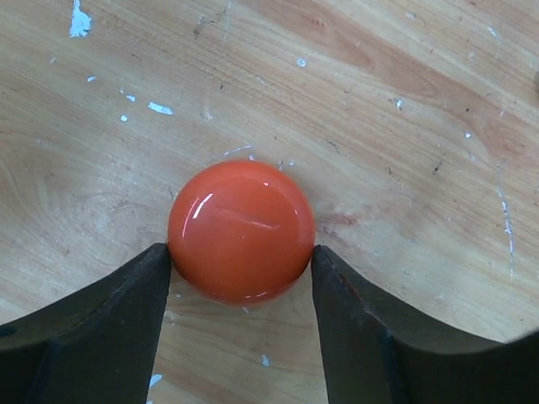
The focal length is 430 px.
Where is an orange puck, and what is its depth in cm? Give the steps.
Position in the image: (241, 229)
Endpoints: (190, 181), (292, 283)
Span in the image = √((292 − 190)² + (283 − 181)²) = 144 px
Actual span ≈ 4.8 cm
Depth = focal length × actual span ÷ span in the image = 430 × 4.8 ÷ 144 = 14.3 cm
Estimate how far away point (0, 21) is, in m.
0.148
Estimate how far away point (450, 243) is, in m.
0.161
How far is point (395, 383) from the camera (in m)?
0.062
